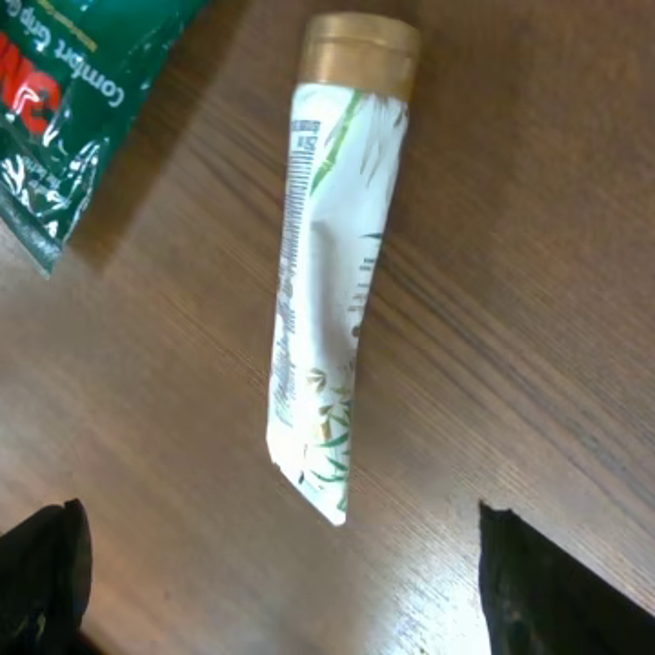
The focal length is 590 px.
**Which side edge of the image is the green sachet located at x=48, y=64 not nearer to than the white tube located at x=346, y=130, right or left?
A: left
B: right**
B

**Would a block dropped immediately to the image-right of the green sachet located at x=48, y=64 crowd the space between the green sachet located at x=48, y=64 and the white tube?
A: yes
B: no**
A

